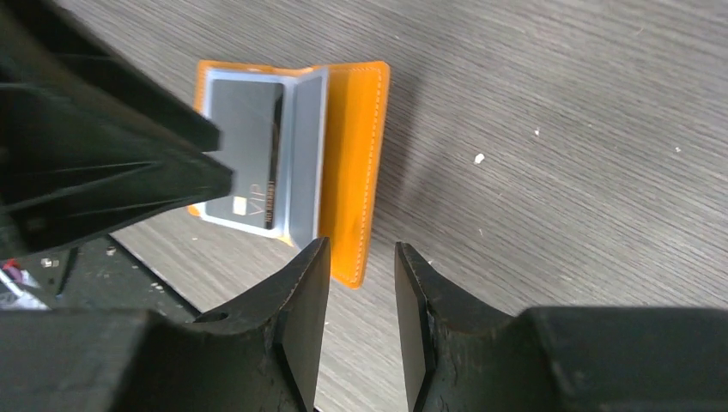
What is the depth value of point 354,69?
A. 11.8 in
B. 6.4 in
B
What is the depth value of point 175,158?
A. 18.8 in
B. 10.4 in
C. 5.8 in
C
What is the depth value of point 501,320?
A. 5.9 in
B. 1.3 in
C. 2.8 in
C
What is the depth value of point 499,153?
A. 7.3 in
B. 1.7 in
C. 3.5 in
A
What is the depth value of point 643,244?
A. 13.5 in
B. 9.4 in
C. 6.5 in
C
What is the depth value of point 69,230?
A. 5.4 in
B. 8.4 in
A
